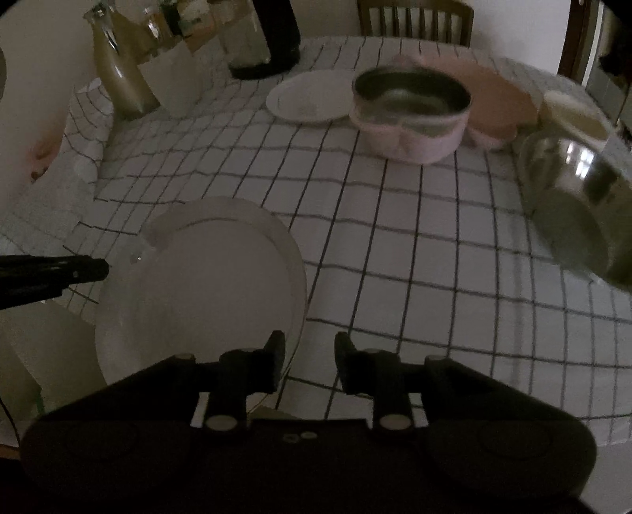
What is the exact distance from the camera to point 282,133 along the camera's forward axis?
341mm

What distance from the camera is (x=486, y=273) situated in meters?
0.217

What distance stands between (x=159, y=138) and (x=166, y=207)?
0.184 metres

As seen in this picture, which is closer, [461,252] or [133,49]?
[461,252]

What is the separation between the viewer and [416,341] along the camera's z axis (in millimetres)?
204

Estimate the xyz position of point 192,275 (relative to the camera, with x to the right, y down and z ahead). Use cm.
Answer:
(-10.3, 0.5, 24.5)

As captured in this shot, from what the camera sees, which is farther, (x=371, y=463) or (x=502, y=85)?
(x=502, y=85)

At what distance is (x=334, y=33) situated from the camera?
952mm

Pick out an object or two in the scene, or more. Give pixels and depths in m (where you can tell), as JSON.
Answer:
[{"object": "shiny metal bowl", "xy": [581, 206]}, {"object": "smaller white plate", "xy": [310, 97], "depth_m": 0.372}, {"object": "pink plate", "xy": [498, 103], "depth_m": 0.291}]

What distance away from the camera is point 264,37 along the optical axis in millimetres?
370

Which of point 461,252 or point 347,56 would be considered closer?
point 461,252

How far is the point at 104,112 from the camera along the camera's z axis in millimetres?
503

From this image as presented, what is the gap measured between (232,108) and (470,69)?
386 mm

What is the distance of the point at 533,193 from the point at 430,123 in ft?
0.429

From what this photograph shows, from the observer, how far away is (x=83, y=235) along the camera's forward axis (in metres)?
0.334

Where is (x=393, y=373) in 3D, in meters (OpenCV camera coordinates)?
(0.024, 0.030, 0.080)

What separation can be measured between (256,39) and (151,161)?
0.269 m

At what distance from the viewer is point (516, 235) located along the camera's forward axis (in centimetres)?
22.6
